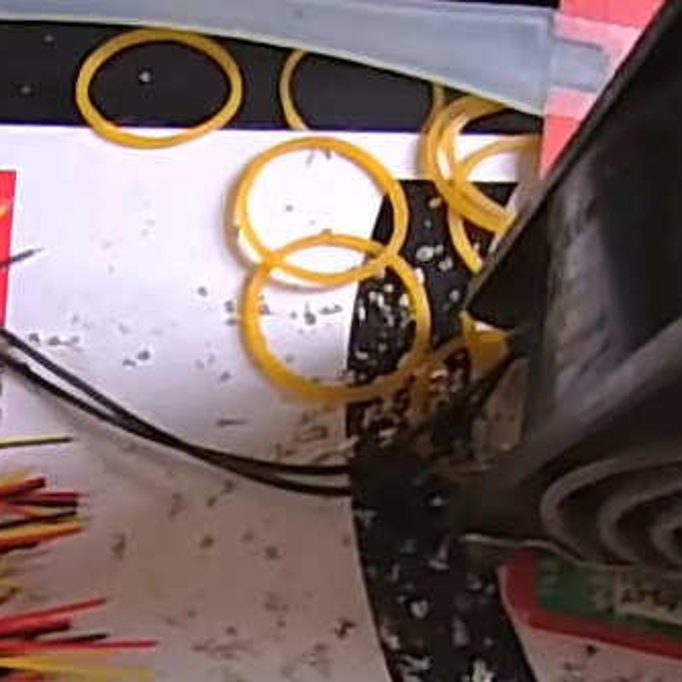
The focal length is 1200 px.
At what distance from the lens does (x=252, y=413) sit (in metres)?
0.196

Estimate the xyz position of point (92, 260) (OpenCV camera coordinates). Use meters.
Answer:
(-0.042, -0.014, 0.202)

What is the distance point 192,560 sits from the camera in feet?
0.616

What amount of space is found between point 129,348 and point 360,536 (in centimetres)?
4.8

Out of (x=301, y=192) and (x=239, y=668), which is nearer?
(x=239, y=668)

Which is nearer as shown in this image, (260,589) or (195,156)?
(260,589)

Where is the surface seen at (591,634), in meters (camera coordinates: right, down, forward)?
(0.037, 0.043, 0.191)

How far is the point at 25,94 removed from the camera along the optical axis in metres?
0.217

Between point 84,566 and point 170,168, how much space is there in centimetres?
7.0

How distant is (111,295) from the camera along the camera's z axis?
0.200m

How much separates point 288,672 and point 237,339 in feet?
0.171

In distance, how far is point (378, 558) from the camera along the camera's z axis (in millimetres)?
191

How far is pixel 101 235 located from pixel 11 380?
0.096 feet

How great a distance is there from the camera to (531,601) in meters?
0.190

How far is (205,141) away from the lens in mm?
212

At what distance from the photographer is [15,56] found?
0.219 metres

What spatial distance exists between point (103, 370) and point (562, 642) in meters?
0.082

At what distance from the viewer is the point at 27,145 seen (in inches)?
8.20

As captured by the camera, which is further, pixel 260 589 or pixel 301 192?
pixel 301 192

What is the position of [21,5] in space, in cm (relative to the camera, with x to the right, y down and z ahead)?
(-5.9, -6.2, 21.3)

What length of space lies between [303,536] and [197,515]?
17mm
